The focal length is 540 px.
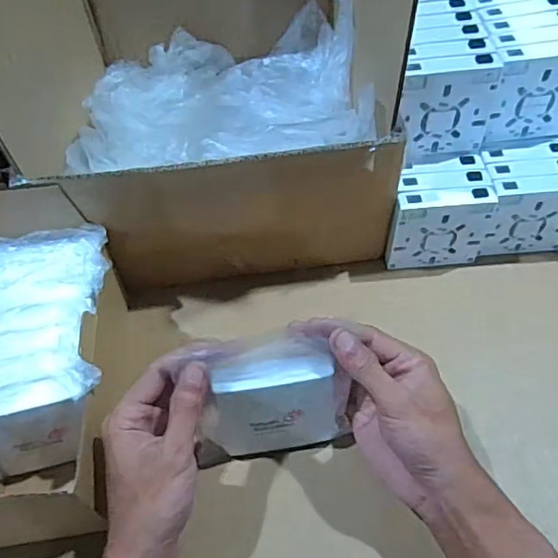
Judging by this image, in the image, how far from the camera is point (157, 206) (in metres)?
0.45

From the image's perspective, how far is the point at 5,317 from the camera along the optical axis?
15.57 inches

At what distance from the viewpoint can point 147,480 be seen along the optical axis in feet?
1.09

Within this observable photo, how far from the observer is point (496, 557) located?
1.061 feet

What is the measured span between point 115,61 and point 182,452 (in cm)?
48.8

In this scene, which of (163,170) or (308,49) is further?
(308,49)

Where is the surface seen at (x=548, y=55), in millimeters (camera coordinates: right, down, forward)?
(221, -183, 445)

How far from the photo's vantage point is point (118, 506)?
1.085 feet

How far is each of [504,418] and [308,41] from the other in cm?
47.9

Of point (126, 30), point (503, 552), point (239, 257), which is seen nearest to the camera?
point (503, 552)

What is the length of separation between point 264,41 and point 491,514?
0.55m

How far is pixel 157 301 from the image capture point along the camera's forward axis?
0.51 metres

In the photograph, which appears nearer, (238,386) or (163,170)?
(238,386)

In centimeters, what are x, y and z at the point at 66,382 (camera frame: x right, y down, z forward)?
(-14.3, 7.0, 36.6)

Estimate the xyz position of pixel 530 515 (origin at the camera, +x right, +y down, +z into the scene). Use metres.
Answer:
(0.188, 0.177, 0.406)

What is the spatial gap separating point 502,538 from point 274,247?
292 mm

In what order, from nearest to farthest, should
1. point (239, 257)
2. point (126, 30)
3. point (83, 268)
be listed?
point (83, 268) < point (239, 257) < point (126, 30)

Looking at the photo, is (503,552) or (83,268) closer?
(503,552)

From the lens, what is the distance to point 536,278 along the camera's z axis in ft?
1.72

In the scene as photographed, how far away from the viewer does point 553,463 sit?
1.395 ft

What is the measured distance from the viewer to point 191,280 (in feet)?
1.69

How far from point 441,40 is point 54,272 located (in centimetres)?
36.8

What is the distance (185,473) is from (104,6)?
51.2 centimetres
